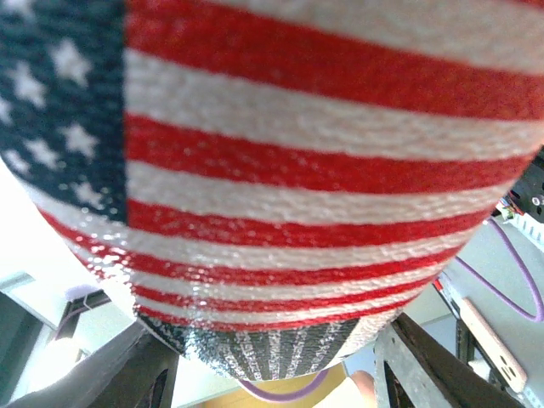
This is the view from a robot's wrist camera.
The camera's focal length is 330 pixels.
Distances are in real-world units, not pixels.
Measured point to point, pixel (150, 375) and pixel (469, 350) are 853 mm apart.
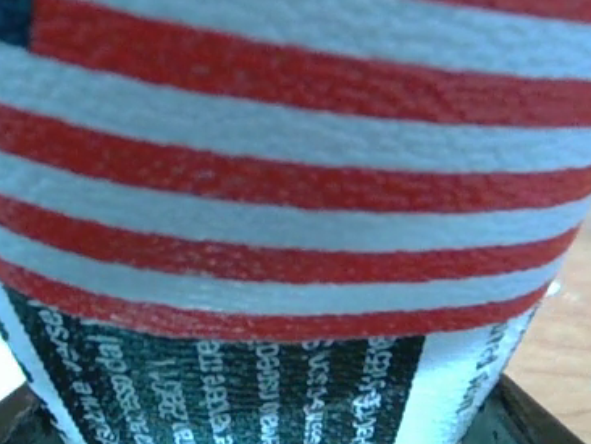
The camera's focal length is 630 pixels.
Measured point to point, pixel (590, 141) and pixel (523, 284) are 16 mm apart.
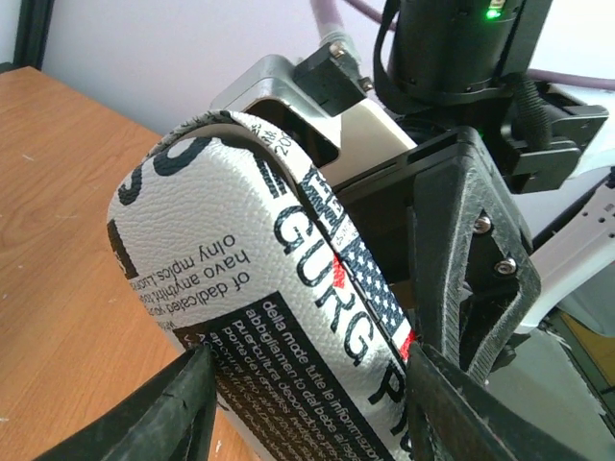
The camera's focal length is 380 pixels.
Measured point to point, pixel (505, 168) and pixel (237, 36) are 526 mm apart.
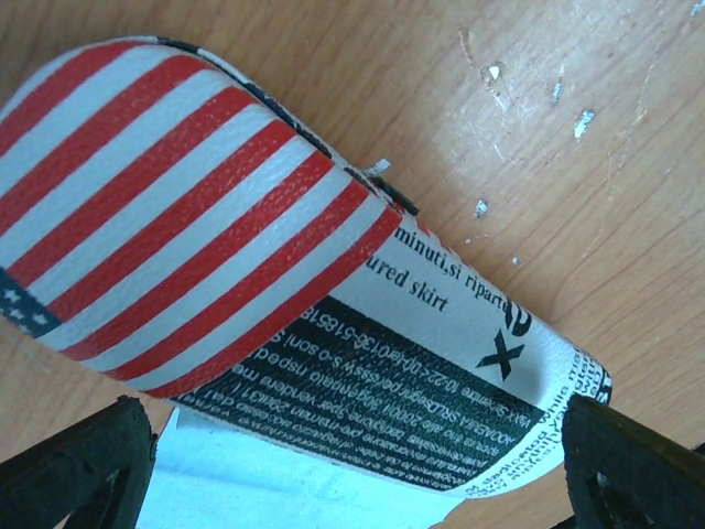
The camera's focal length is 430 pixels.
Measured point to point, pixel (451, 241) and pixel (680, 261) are 75 mm apart.
